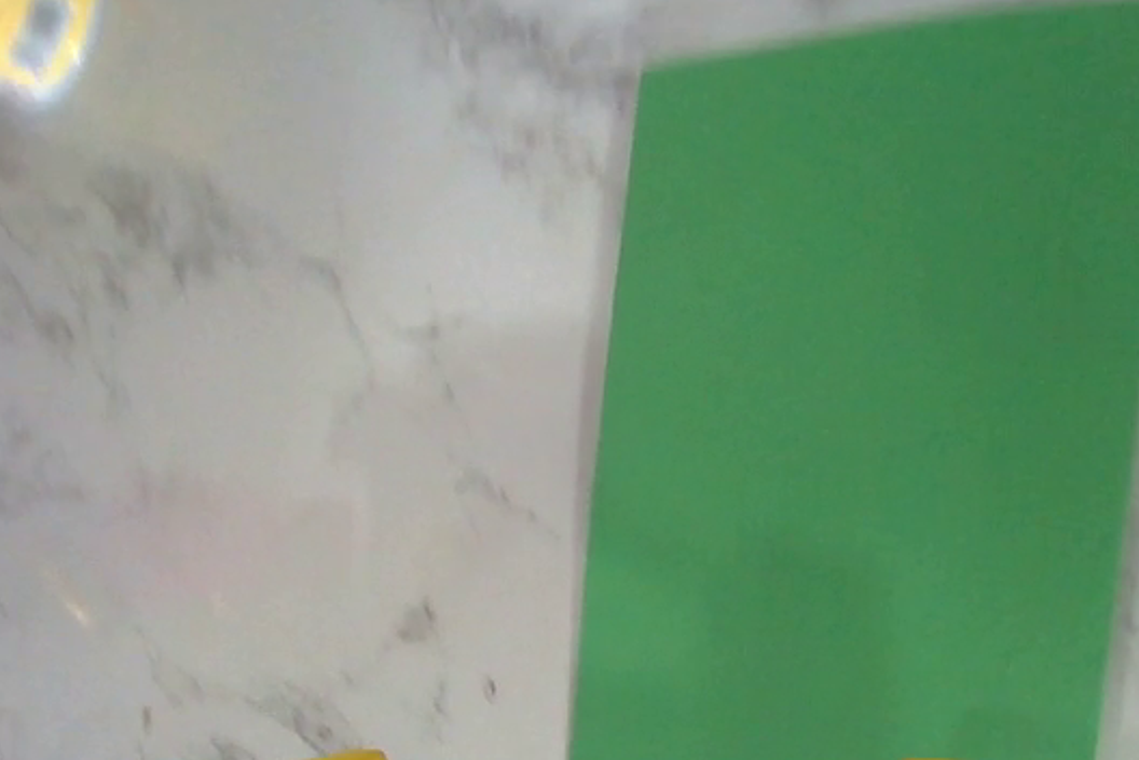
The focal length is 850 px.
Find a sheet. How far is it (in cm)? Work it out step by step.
Location: (876, 486)
Opposite edges: (598, 455), (1125, 518)
Span in the image = √((1125 − 598)² + (518 − 455)²) = 531 px
Physical span ≈ 9.9 cm
Depth = focal length × physical span ÷ span in the image = 850 × 9.9 ÷ 531 = 15.8 cm
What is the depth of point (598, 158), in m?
0.186
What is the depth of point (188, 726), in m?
0.249
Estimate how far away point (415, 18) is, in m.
0.215
